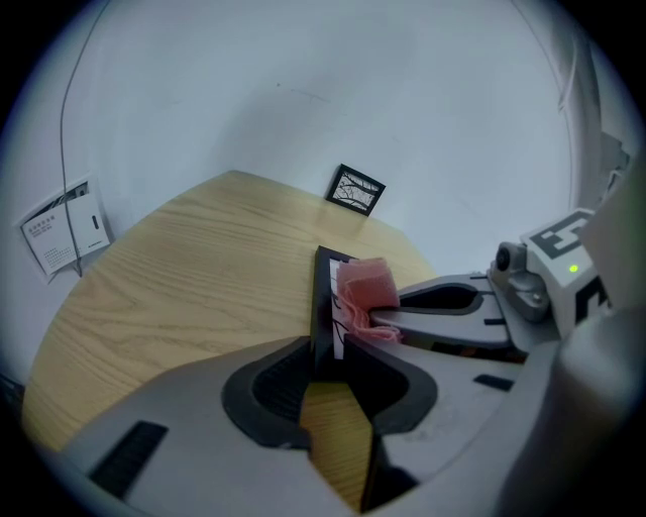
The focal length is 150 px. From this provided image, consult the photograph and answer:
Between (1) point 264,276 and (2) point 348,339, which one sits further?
(1) point 264,276

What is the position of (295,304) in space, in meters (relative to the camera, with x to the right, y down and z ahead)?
(-0.026, 0.042, 0.136)

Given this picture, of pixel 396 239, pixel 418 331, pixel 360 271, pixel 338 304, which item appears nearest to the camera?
pixel 418 331

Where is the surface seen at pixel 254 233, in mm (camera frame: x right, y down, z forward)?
(-90, -33, 189)

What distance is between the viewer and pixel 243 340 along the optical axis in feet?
0.310

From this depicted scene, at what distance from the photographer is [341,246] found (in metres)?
0.251

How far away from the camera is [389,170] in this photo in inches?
15.09

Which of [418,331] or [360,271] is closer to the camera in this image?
[418,331]

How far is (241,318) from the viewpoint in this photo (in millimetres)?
106

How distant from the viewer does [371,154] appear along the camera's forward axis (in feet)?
1.171

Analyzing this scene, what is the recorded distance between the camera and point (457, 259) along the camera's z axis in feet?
2.090

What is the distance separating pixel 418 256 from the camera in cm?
39.2

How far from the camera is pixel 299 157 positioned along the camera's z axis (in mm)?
353

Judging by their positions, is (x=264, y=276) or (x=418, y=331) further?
(x=264, y=276)

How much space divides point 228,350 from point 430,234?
0.684m

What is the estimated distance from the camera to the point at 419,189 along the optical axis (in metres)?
0.420

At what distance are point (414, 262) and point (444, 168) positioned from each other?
346 mm

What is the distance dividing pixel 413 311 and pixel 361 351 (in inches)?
2.01

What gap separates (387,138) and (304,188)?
0.878 ft

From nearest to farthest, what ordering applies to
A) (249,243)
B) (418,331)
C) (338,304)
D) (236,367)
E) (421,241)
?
(236,367) → (418,331) → (338,304) → (249,243) → (421,241)

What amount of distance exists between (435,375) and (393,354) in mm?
27

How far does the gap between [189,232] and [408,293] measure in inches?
9.52

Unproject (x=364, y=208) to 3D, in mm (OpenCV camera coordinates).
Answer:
(128, -157, 451)
